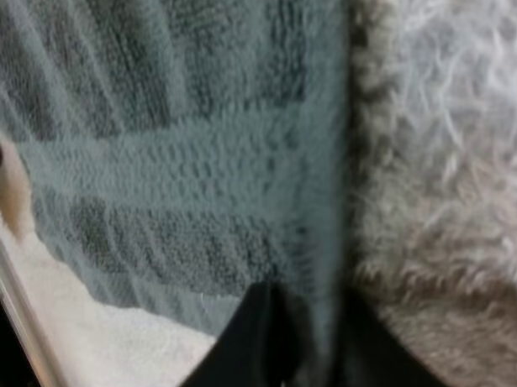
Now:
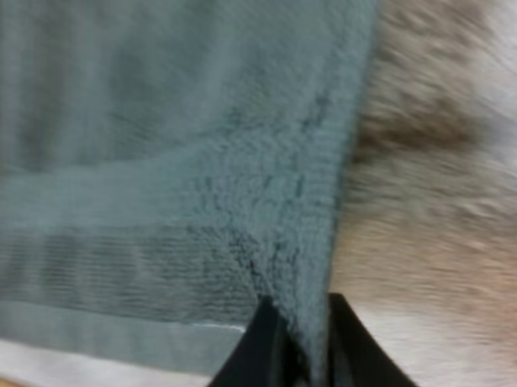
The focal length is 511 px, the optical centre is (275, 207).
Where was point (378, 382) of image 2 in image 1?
on the gripper
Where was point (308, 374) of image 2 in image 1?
on the gripper
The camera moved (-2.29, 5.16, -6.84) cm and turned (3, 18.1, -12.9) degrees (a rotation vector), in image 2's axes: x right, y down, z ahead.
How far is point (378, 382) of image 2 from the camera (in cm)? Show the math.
Match in image 1: it moves with the camera, so can't triangulate
Depth by eye ~ 5.6 cm
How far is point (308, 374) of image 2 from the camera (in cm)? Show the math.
Match in image 1: it moves with the camera, so can't triangulate
Depth by eye ~ 7.5 cm
